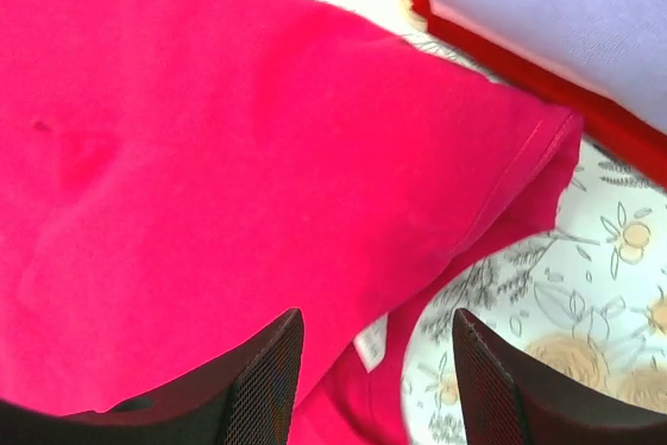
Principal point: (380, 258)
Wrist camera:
Q1. In the camera's frame, with x right, y down, z forward, what is the (x, y, z) position of the white label in millimeters?
A1. -4, 37, 208

